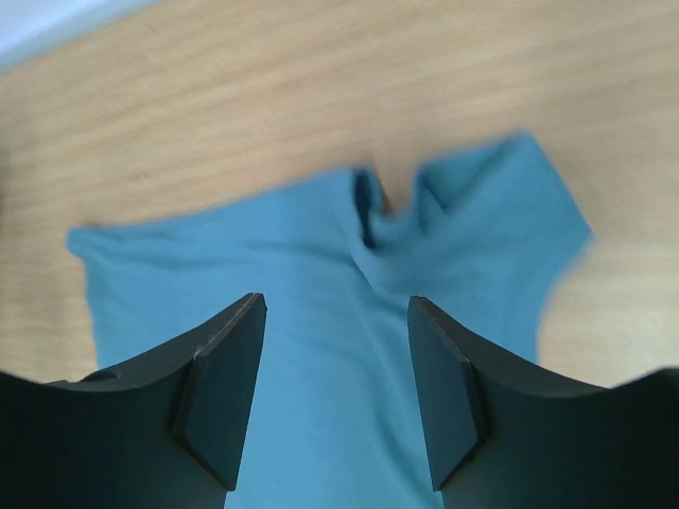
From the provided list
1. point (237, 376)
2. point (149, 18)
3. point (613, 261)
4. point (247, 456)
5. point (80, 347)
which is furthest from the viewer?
point (80, 347)

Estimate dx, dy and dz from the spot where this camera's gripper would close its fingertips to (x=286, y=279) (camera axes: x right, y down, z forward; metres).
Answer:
(-0.041, 0.003, 0.190)

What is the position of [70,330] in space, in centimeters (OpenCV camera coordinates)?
(-29.3, 8.3, 44.6)

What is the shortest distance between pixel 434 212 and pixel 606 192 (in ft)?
0.340

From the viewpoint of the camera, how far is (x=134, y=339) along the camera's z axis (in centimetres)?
40.9

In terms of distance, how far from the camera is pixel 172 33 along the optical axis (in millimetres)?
381

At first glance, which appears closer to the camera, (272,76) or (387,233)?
(387,233)

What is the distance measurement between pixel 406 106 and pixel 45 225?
417mm

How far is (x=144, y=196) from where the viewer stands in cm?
39.9

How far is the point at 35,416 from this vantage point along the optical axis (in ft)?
0.140

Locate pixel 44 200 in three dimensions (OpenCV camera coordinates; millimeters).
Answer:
(-332, -59, 459)

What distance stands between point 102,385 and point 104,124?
43.5 cm

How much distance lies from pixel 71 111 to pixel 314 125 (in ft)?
0.960

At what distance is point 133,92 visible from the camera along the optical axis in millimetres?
402

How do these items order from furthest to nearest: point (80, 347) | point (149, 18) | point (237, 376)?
point (80, 347) → point (149, 18) → point (237, 376)

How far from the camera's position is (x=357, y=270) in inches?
12.42

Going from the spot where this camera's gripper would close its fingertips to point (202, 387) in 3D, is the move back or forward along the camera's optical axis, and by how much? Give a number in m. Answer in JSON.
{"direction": "back", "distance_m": 0.067}

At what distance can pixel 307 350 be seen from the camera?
1.094 feet

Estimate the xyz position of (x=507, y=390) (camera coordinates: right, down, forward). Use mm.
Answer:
(26, 21, 64)

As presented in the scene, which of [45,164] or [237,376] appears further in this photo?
[45,164]

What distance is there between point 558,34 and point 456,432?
0.894 feet

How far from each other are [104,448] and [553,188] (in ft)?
0.881

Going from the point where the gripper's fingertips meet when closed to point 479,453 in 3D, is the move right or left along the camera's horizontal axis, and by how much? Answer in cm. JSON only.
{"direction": "right", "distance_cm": 2.7}

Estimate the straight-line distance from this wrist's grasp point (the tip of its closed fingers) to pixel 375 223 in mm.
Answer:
143

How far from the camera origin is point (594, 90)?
0.253 meters

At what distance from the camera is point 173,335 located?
0.388 meters

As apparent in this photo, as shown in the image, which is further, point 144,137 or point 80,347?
point 80,347
